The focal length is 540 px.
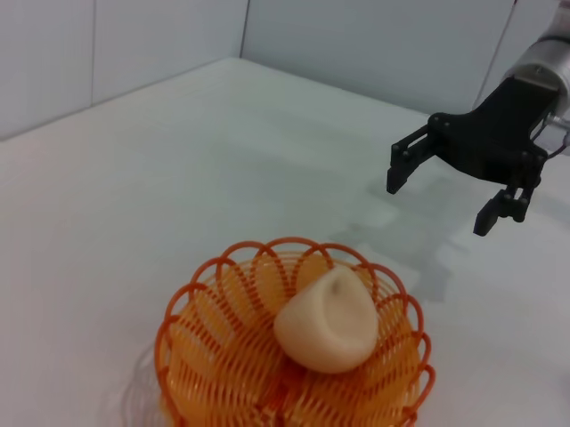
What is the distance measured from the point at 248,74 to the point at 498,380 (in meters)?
0.60

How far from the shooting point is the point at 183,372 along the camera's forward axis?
10.50 inches

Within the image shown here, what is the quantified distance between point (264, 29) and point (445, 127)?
56.2 centimetres

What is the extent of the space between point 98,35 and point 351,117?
347 mm

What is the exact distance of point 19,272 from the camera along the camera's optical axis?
0.35 meters

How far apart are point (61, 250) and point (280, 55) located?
0.61 m

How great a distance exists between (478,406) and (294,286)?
13.2cm

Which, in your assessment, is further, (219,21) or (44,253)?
(219,21)

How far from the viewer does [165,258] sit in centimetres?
38.9

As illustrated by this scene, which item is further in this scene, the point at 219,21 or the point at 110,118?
the point at 219,21

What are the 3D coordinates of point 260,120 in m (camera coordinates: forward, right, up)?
(0.668, -0.023, 0.118)

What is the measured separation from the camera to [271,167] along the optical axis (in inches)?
21.97

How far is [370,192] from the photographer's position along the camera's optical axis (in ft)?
1.82

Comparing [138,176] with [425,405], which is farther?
[138,176]

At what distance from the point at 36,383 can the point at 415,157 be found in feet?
0.93

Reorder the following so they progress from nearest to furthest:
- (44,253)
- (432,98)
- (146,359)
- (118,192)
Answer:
(146,359) → (44,253) → (118,192) → (432,98)

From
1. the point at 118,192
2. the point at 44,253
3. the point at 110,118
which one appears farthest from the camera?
the point at 110,118

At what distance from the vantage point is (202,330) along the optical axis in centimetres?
29.1

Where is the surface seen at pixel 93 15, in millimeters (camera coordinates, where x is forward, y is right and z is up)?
(537, -182, 197)

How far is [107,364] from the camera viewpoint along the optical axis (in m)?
0.30

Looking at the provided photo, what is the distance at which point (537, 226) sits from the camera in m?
0.57

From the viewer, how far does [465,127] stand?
1.275 ft

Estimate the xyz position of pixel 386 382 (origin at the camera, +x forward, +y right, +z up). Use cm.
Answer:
(28.6, 5.6, -8.7)
